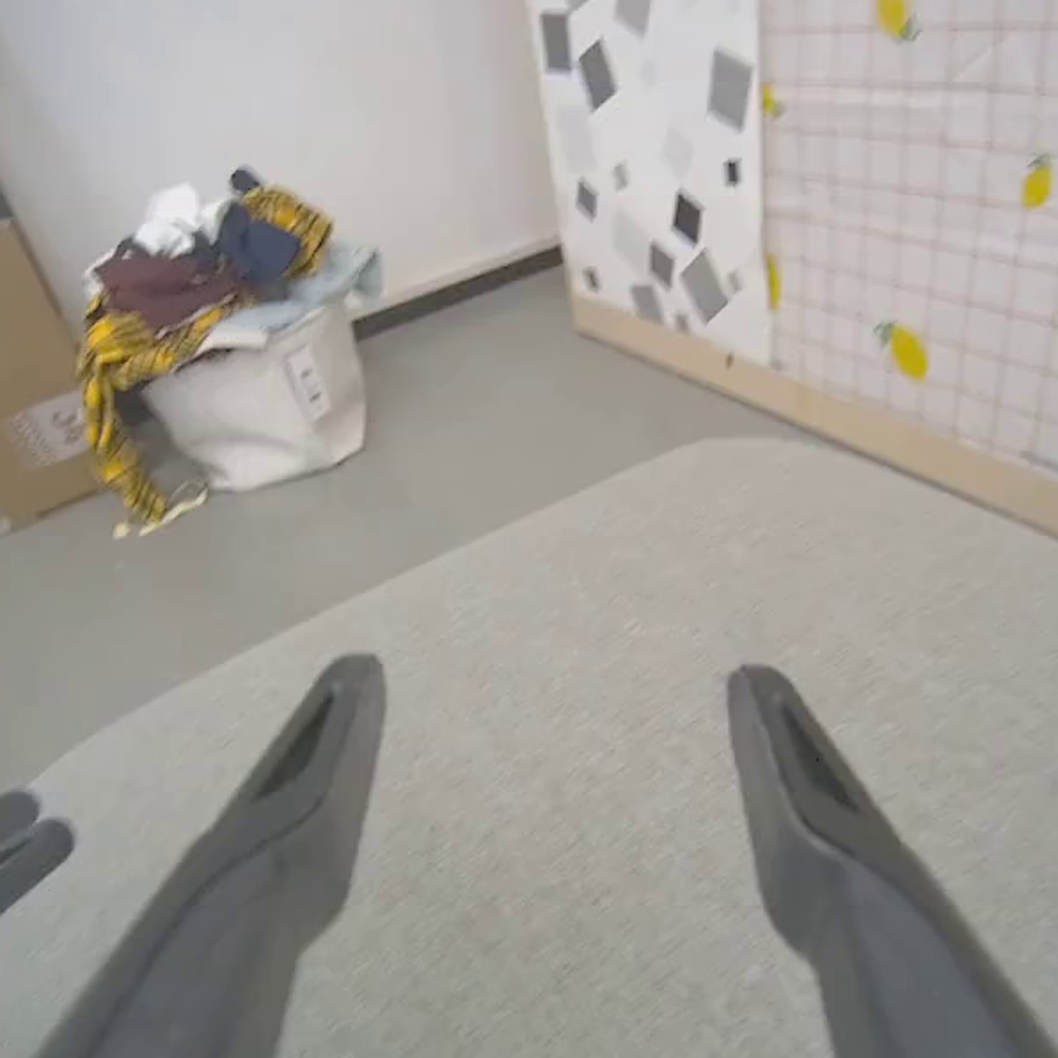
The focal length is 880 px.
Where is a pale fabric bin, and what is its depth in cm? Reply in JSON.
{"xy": [258, 409], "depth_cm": 137.1}
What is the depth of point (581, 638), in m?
0.40
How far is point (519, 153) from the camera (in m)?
1.87
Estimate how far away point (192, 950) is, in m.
0.07
